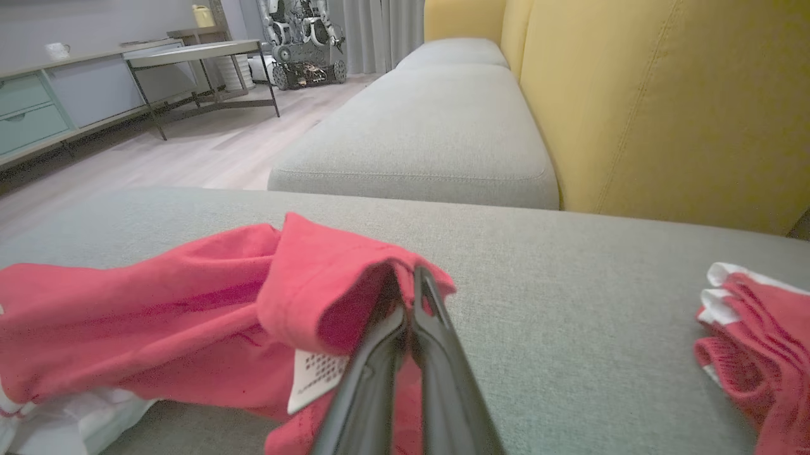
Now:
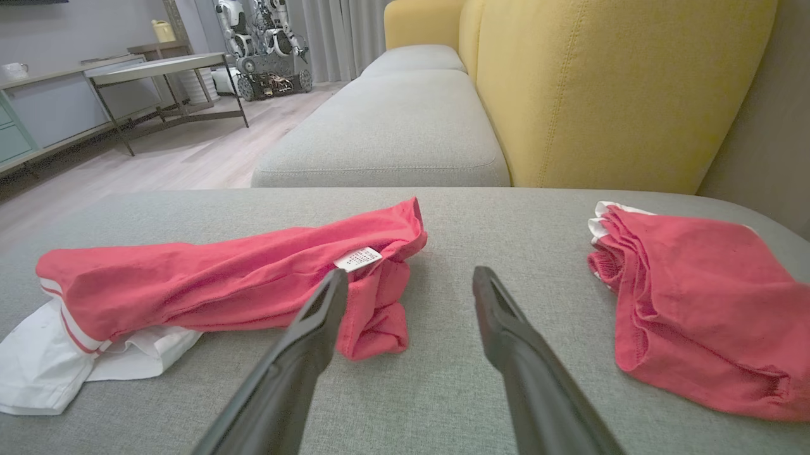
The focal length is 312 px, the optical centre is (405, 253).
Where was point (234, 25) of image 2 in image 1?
[272, 12]
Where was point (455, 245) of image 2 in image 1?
[502, 300]
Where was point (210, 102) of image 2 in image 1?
[245, 89]
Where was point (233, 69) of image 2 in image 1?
[268, 57]
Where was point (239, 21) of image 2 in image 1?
[278, 8]
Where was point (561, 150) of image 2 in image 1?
[632, 169]
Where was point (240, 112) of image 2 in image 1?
[272, 101]
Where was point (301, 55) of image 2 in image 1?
[337, 45]
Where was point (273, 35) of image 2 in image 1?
[311, 24]
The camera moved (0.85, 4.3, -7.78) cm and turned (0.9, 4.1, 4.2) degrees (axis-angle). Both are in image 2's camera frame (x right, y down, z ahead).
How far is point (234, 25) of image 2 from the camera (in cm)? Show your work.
Match in image 1: (272, 12)
Lens distortion: small
With the camera's turn undone = (272, 12) rotated by (-0.9, -4.1, -4.2) degrees = (229, 23)
Disparity in x = 229 - 234 = -5 px, too small to triangulate
Depth by eye: about 294.4 cm
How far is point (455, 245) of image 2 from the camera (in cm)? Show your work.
Match in image 1: (502, 300)
Lens distortion: small
With the camera's turn undone = (502, 300) rotated by (-0.9, -4.1, -4.2) degrees = (481, 298)
Disparity in y = 298 - 245 = 53 px
Pixels from centre = 298 - 253 = 45 px
Depth = (focal length * move down - pixels from centre * move ahead) / disparity = (312 * 4.3 - 45 * (-7.78)) / 53 = (1341.6 - (-350.1)) / 53 = 1691.7 / 53 = 31.9 cm
